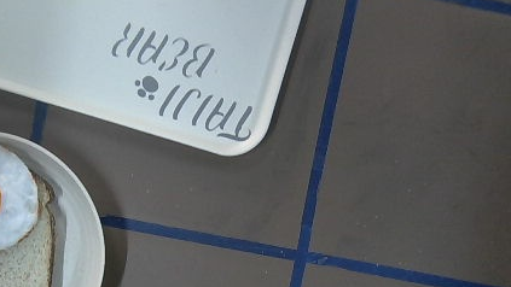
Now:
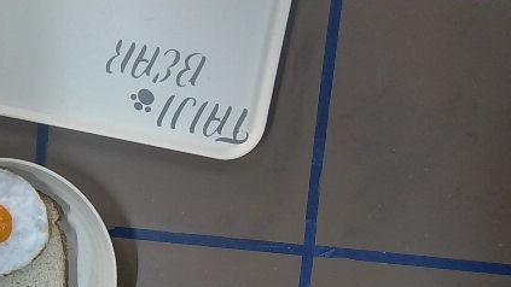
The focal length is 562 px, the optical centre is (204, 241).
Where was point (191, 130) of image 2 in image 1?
[193, 123]
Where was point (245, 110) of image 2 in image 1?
[250, 107]
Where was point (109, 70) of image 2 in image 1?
[115, 53]
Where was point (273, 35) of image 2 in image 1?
[285, 35]
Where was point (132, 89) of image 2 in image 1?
[136, 75]
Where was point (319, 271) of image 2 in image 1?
[310, 279]
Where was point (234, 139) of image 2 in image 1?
[236, 136]
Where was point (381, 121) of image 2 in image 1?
[385, 131]
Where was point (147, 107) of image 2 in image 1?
[151, 95]
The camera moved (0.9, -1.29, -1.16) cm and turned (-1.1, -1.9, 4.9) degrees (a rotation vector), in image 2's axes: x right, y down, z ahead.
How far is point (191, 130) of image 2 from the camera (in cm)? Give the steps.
Match in image 1: (193, 123)
Lens distortion: small
Without the rotation = (193, 123) rotated by (1.1, 1.9, -4.9) degrees = (201, 112)
Parallax in y = 112 − 130 = -18 px
Pixels from centre = 112 − 241 = -129 px
Depth = (focal length × move down − pixels from centre × move ahead) ÷ parallax = (562 × (-1.29) − (-129) × (-1.16)) ÷ (-18) = (-724.98 − 149.64) ÷ (-18) = -874.62 ÷ (-18) = 48.6 cm
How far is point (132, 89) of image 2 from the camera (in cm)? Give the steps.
Match in image 1: (136, 75)
Lens distortion: small
Without the rotation = (136, 75) rotated by (1.1, 1.9, -4.9) degrees = (140, 70)
Parallax in y = 70 − 89 = -19 px
Pixels from centre = 70 − 241 = -171 px
Depth = (focal length × move down − pixels from centre × move ahead) ÷ parallax = (562 × (-1.29) − (-171) × (-1.16)) ÷ (-19) = (-724.98 − 198.36) ÷ (-19) = -923.34 ÷ (-19) = 48.6 cm
